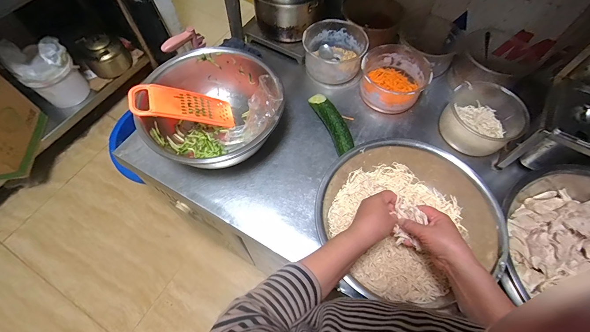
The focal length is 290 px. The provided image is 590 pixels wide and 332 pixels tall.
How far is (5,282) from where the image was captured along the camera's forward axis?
1342 mm

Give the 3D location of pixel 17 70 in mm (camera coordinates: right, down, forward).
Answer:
(-1236, -425, 1312)

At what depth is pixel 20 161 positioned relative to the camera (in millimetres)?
1343

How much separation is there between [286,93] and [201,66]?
0.244 m

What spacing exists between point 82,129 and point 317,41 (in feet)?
5.085

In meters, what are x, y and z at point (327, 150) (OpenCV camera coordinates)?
(0.084, -0.039, 0.750)

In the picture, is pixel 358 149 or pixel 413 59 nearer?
pixel 358 149

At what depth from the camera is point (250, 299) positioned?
371mm

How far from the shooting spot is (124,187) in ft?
5.080

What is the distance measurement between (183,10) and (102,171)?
4.257 ft

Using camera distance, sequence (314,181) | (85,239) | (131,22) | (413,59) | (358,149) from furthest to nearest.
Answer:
(131,22) > (85,239) > (413,59) > (314,181) > (358,149)

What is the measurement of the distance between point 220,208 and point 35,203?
1433mm

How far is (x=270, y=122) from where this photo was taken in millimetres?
677

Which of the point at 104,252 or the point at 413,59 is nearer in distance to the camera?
the point at 413,59

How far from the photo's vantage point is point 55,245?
4.653 ft

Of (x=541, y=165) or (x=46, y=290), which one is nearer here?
(x=541, y=165)

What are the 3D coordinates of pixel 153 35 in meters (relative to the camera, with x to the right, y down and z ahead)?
(-0.797, -0.735, 1.657)

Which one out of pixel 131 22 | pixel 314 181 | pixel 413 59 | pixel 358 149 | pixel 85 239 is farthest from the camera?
pixel 131 22

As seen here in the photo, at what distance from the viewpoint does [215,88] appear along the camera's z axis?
817 mm

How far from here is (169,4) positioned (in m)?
1.601

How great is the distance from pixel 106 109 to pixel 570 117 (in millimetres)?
2057

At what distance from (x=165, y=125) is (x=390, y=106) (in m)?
0.589

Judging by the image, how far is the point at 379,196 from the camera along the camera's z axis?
496 millimetres
